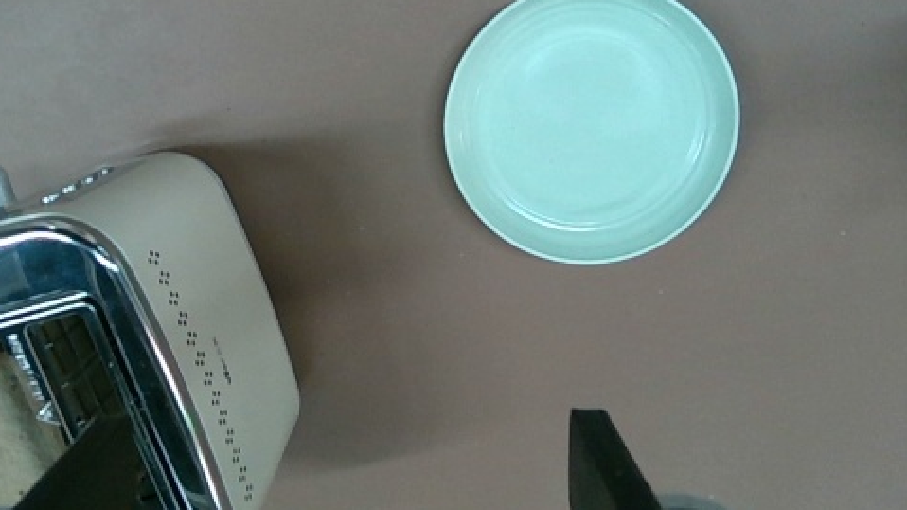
sideways and up-down end effector shift to the mint-green plate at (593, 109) = Right: 5.6 inches / up: 2.4 inches
the toaster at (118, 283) sideways correction = Left: 5.5 inches
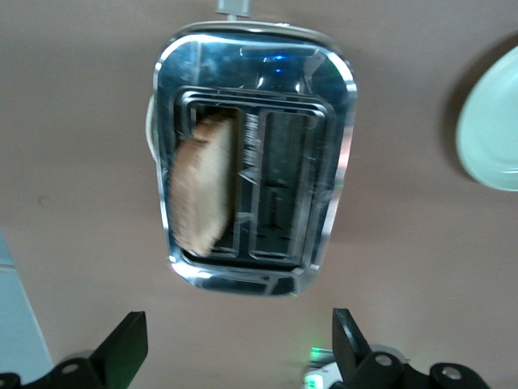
sideways and up-down end effector shift to the mint-green plate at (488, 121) = Right: 11.6 inches / up: 5.4 inches
the bread slice sideways correction = Left: 1.2 inches
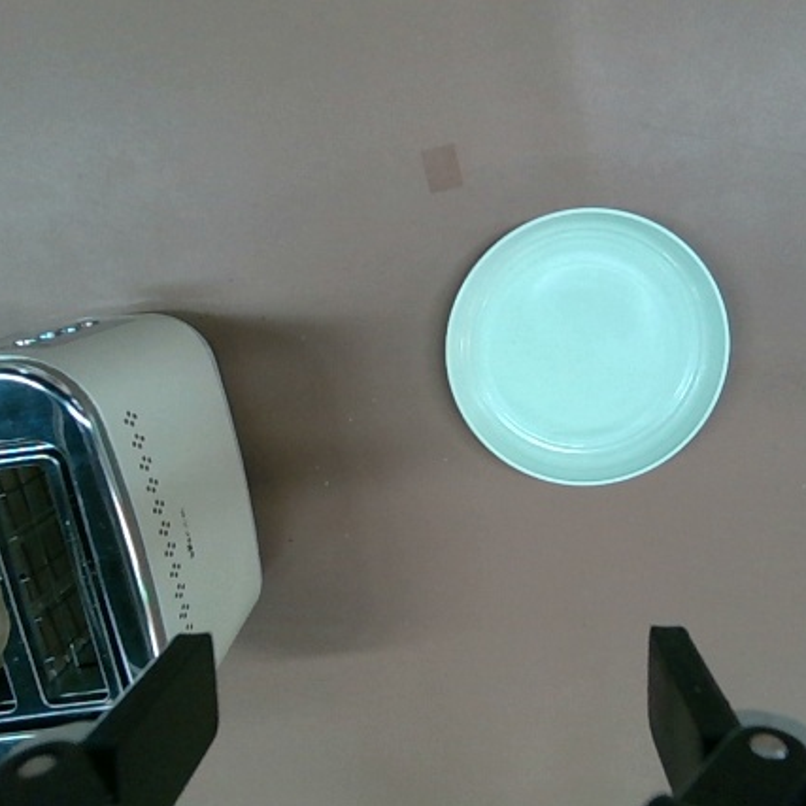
sideways and up-down end effector shift to the toaster = Left: 7.5 inches / up: 0.3 inches
the mint-green plate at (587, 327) sideways correction = Right: 3.3 inches
